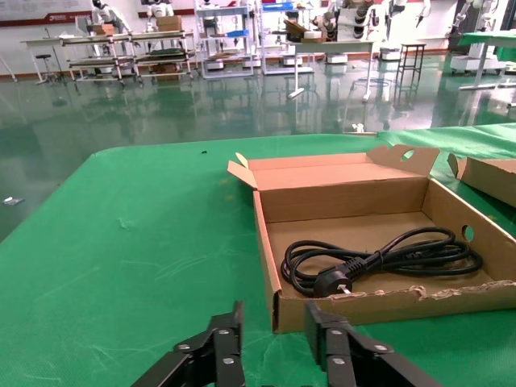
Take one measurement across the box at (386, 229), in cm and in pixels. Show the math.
True size ≈ 25.0 cm
Opposite edges: (260, 244), (487, 218)
Size in the image = √((487 - 260)² + (244 - 218)²) = 228 px
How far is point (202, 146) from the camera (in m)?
0.75
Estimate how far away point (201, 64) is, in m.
4.82
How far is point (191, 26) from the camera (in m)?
4.84
